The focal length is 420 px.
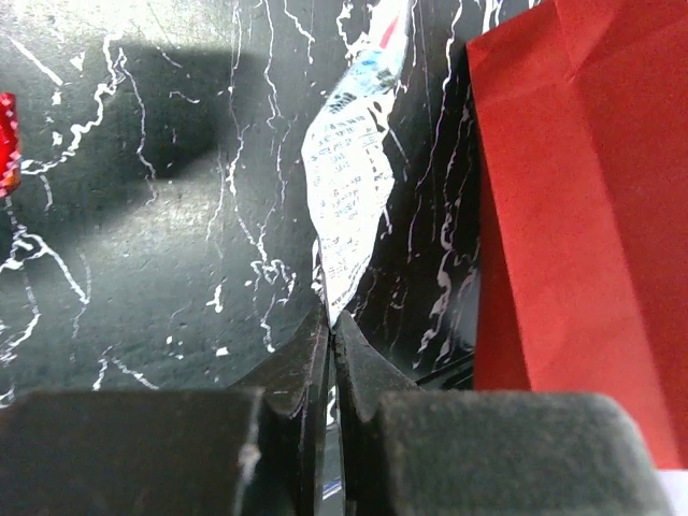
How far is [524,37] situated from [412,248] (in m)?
0.157

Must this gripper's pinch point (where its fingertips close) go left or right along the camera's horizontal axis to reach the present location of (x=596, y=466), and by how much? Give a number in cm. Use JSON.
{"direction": "right", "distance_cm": 2.0}

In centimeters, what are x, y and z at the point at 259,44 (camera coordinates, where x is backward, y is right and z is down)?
(-19.3, -3.5, -10.0)

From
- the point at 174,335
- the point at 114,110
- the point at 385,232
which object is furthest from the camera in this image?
the point at 385,232

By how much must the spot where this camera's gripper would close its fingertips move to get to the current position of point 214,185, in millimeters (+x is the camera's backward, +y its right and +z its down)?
(-53, -57, -55)

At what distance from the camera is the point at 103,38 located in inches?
6.05

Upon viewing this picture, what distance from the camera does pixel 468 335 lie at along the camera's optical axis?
444mm

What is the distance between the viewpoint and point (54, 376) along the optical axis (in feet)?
0.604

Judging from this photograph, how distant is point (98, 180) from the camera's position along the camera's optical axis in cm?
16.9

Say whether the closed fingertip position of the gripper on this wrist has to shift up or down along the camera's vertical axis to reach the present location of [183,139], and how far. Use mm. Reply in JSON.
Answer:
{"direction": "up", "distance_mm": 73}

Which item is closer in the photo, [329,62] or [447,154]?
[329,62]

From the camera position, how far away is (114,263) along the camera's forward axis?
18.5 centimetres

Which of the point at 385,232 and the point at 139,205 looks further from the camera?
the point at 385,232

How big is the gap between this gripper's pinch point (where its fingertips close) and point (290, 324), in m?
0.124

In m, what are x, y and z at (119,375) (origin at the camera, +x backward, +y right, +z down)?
(-0.204, -0.106, 0.056)

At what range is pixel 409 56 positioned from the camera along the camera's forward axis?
0.255 meters

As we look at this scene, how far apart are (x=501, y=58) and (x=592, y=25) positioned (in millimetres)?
51

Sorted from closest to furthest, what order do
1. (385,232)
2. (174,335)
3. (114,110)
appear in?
(114,110), (174,335), (385,232)

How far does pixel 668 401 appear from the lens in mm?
187

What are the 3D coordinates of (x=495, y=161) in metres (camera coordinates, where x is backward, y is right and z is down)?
(-0.257, 0.097, -0.061)

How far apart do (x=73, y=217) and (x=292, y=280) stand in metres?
0.123

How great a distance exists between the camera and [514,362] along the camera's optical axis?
0.755ft

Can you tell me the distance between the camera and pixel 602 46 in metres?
0.230

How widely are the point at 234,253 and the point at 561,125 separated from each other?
0.196 meters

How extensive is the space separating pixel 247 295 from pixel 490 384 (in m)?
0.151

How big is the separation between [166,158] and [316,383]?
0.464 ft

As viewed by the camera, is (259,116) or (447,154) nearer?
(259,116)
